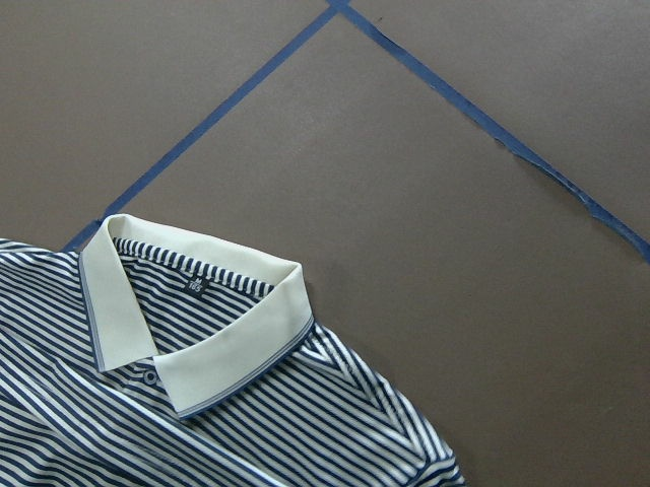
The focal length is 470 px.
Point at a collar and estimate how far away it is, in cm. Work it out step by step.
Position in the image: (199, 374)
Edges: (165, 387), (212, 236)
Span in pixels = √((212 − 165)² + (387 − 236)²) = 158 px
Physical span ≈ 10.8 cm
Distance = focal length × physical span ÷ span in pixels = 470 × 10.8 ÷ 158 = 32.1 cm
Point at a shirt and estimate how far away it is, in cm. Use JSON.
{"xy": [168, 359], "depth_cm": 30.6}
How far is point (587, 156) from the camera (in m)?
0.316
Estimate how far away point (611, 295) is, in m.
0.290
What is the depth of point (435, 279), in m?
0.314
